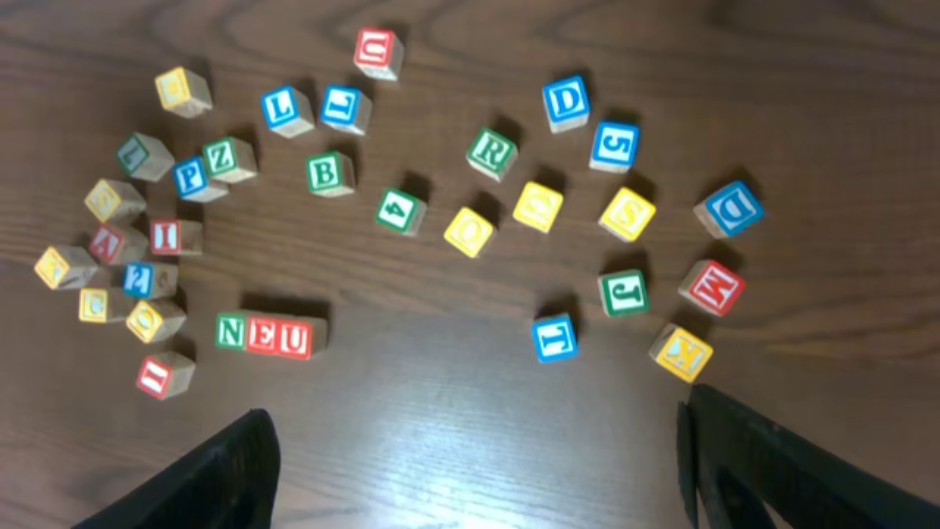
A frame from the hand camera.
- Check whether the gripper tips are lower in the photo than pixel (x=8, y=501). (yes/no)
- No.
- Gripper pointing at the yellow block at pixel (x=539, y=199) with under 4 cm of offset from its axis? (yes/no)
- No.
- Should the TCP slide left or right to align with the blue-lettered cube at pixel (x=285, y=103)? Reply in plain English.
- Compared with the jaws, the blue-lettered cube at pixel (x=285, y=103) is off to the left.
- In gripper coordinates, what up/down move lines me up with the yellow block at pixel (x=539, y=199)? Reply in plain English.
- The up/down offset of the yellow block at pixel (x=539, y=199) from the tool axis, in the gripper's frame, is 3.6 cm down.
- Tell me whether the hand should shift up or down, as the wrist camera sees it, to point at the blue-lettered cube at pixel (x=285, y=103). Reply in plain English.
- In the wrist camera image, pointing straight at the blue-lettered cube at pixel (x=285, y=103) requires the gripper to move up.
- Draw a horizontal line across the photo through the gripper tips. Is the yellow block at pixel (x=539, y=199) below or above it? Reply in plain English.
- In the photo, the yellow block at pixel (x=539, y=199) is above the gripper tips.
